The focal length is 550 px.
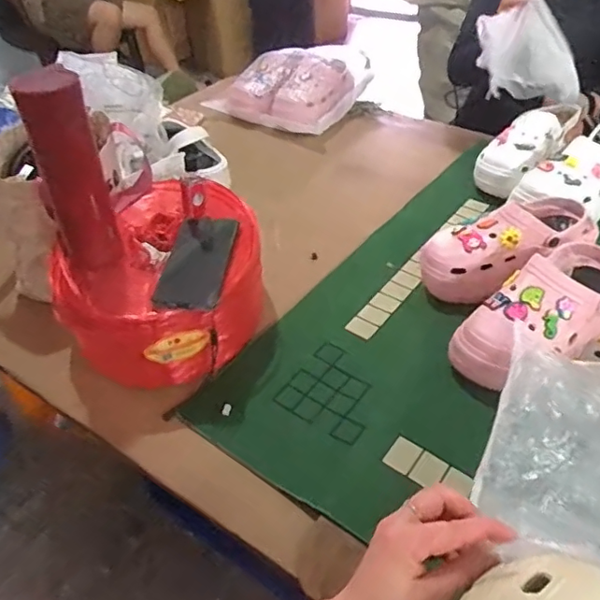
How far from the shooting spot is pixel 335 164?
107.6 centimetres

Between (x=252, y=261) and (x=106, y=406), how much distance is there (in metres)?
0.246

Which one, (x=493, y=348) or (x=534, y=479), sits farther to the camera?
(x=493, y=348)

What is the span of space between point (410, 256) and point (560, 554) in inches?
22.51

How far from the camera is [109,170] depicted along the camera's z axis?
0.795 meters

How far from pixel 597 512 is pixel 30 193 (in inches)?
27.93

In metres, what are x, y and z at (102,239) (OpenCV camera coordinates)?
(-0.244, -0.074, 0.683)

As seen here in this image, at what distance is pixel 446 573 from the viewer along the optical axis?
1.299 ft

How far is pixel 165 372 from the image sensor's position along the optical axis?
26.78 inches

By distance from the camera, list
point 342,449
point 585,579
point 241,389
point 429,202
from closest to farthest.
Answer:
1. point 585,579
2. point 342,449
3. point 241,389
4. point 429,202

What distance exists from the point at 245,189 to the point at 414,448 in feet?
1.775

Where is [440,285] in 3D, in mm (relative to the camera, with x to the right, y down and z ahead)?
(193, -20, 758)

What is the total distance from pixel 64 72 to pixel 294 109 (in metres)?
0.680

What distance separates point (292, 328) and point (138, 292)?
232mm

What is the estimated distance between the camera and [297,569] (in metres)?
0.529

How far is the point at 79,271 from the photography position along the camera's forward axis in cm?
67.9

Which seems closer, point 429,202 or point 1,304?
point 1,304

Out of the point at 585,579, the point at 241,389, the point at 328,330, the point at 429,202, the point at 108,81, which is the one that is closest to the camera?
the point at 585,579

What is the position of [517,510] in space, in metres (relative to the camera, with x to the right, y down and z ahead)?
(0.192, 0.186, 0.492)

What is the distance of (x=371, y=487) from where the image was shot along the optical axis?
592 millimetres

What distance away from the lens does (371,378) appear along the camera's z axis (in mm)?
688

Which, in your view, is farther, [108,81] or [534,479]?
[108,81]

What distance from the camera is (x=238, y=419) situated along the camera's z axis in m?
0.656
